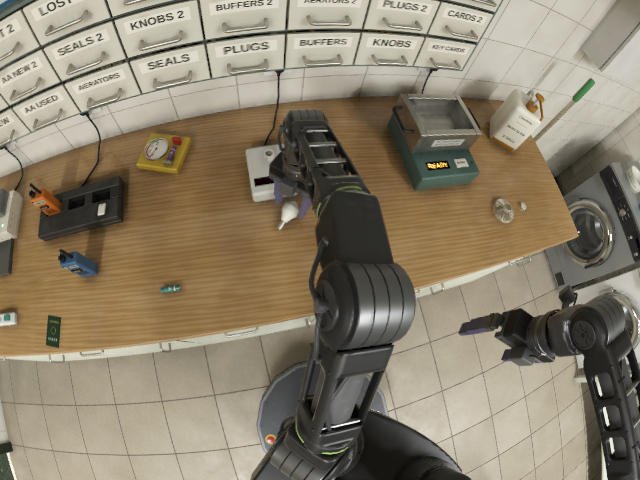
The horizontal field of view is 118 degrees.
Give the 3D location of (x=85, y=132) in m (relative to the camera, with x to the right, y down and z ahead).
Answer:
(-0.750, -0.344, 0.755)

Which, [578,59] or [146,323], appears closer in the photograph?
[146,323]

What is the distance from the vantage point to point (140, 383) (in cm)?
134.6

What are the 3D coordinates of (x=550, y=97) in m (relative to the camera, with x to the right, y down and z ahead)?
(1.124, -0.695, 1.112)

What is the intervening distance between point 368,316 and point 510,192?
920mm

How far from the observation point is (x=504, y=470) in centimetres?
135.5

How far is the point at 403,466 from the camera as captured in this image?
0.573 metres

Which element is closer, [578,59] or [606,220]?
[578,59]

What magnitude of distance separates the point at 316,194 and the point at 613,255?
80.51 inches

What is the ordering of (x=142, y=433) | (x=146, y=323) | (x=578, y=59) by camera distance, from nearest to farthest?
(x=146, y=323)
(x=578, y=59)
(x=142, y=433)

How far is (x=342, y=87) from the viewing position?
924 millimetres

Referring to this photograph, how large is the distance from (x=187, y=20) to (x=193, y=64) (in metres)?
0.102

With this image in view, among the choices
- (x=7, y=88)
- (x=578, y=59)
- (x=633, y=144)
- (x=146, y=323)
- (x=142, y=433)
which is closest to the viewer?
(x=7, y=88)

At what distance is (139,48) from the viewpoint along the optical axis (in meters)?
0.392

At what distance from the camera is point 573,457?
1383 millimetres

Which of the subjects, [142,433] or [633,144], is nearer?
[142,433]

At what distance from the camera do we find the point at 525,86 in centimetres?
102.7

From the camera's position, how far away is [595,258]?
142.7 cm

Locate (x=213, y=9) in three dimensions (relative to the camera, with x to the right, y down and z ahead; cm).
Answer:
(-17.7, -38.2, 39.6)

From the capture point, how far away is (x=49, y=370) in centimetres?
125.3

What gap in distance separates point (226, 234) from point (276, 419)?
88.8cm

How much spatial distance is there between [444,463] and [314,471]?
0.388 m

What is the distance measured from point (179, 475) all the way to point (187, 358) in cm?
67.7
